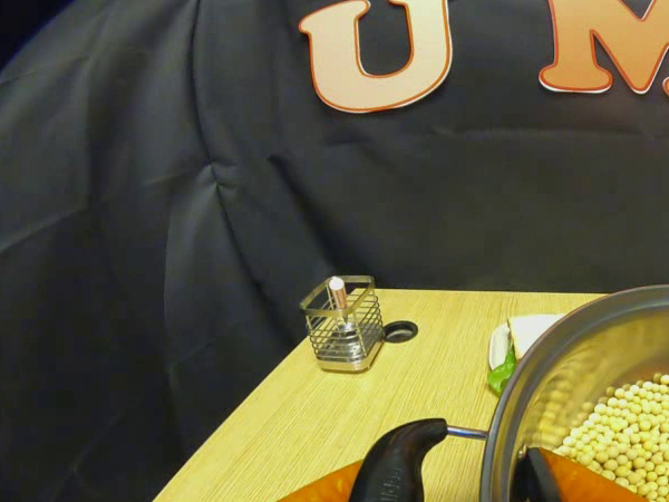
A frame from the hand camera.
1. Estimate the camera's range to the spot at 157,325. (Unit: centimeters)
Somewhere near 72.1 centimeters.
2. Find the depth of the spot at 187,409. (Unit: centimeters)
I'd estimate 74.7 centimeters.
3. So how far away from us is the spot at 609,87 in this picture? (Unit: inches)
The depth is 14.9 inches.
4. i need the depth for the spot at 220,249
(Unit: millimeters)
Around 859 millimeters.
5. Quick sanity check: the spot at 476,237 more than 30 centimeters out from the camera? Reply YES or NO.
YES
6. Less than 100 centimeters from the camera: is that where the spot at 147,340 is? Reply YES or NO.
YES
